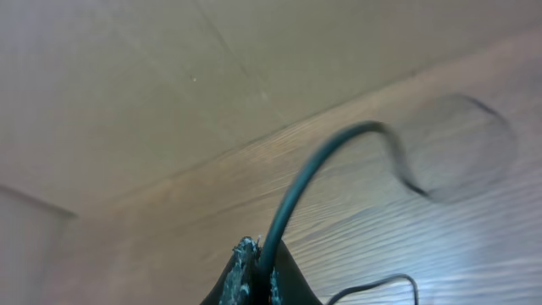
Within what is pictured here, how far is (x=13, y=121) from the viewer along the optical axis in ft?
1.99

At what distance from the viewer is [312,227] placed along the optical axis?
1.651 ft

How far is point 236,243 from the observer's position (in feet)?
1.86

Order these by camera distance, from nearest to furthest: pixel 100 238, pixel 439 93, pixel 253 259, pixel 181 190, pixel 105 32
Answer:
1. pixel 253 259
2. pixel 105 32
3. pixel 439 93
4. pixel 181 190
5. pixel 100 238

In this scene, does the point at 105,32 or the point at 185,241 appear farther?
the point at 185,241

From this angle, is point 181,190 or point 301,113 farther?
point 181,190

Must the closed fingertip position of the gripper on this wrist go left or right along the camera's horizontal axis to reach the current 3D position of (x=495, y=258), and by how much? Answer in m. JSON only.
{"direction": "right", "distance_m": 0.297}

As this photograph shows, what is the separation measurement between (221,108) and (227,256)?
31.8cm

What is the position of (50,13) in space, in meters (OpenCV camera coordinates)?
(-0.349, -0.219, 0.436)

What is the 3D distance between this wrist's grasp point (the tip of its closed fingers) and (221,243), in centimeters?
52.7

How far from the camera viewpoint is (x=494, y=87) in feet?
1.54

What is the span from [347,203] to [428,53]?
33.7cm

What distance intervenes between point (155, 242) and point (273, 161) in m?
0.37

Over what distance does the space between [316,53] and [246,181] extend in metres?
0.32

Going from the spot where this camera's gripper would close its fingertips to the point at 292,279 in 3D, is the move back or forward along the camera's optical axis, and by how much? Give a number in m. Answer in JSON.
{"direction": "back", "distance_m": 0.030}

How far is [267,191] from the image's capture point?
1.957 feet

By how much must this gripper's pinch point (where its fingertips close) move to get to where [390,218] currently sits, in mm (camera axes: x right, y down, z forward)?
(199, 74, 350)

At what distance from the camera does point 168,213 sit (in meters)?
0.72

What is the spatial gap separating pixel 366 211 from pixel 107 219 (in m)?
0.78

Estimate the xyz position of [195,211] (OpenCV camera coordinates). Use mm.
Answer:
(-180, 148, 675)

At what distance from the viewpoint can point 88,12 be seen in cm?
43.7

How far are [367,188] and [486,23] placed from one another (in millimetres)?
367

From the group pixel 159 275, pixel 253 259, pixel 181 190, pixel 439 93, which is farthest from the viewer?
pixel 181 190

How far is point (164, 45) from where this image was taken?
490mm

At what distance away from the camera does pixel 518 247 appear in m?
0.35

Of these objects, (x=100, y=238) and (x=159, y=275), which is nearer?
(x=159, y=275)

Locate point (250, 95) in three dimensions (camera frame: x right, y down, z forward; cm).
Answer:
(-4.0, -12.0, 59.4)
